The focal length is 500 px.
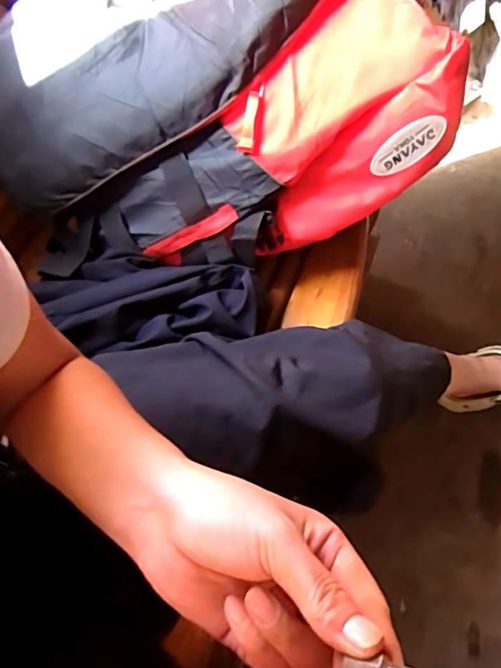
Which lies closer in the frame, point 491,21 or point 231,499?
point 231,499

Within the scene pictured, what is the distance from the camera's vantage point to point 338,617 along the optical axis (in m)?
0.21

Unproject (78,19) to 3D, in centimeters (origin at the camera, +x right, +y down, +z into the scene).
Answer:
(-21.9, -40.1, 61.4)

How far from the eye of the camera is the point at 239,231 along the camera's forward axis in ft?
2.10

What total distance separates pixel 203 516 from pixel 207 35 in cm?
54.7

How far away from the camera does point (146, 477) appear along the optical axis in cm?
27.4

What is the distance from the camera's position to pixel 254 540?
23.3cm

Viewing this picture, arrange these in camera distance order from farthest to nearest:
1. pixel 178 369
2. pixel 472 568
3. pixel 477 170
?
1. pixel 477 170
2. pixel 472 568
3. pixel 178 369

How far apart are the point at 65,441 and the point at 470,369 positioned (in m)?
0.65

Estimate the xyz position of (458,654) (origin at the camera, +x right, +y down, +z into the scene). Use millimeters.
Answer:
(313, 479, 775)

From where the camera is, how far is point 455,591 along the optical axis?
31.74 inches

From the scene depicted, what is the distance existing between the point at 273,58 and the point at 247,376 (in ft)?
1.24

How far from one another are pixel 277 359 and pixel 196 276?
0.16 m

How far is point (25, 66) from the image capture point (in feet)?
2.14

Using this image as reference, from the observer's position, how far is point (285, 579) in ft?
0.74

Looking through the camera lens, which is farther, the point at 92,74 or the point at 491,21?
the point at 491,21

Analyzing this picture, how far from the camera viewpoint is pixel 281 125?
580 millimetres

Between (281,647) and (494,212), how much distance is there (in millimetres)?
1160

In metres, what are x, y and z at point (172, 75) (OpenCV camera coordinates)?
(-0.095, -0.316, 0.588)

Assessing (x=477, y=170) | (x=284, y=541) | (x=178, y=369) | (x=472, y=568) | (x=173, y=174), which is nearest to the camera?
(x=284, y=541)

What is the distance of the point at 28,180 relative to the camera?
66.1 cm

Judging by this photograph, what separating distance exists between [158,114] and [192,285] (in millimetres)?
215

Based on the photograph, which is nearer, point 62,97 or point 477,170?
point 62,97
